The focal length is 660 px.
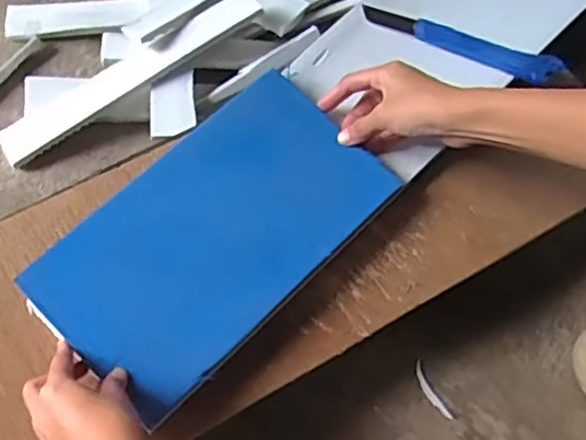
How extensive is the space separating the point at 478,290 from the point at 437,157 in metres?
0.15

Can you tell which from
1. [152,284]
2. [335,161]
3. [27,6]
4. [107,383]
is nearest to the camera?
[107,383]

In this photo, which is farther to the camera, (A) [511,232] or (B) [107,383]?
(A) [511,232]

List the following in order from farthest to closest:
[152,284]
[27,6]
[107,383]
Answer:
1. [27,6]
2. [152,284]
3. [107,383]

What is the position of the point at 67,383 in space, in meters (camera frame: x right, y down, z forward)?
(-0.143, 0.104, 0.404)

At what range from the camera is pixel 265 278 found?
53.0cm

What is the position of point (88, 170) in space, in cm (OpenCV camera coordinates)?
(-19.8, -4.8, 61.9)

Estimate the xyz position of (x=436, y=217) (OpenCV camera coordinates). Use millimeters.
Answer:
(120, -2, 583)

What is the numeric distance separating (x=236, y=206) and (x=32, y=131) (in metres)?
0.23

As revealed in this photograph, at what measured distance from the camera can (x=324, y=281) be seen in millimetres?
550

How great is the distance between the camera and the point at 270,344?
52.8 cm

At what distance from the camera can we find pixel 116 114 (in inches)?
24.60

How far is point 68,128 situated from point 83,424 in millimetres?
327

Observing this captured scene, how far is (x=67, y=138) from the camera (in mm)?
617

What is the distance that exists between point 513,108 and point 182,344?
28.6 cm

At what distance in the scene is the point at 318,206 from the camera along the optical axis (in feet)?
1.83

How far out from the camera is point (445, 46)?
0.62 m

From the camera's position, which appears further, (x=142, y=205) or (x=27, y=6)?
(x=27, y=6)

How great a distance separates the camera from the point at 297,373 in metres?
0.52

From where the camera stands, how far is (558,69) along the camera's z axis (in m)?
0.63

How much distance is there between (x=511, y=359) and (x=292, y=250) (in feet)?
0.77

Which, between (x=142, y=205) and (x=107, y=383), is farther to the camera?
(x=142, y=205)

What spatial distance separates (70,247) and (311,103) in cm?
23.8
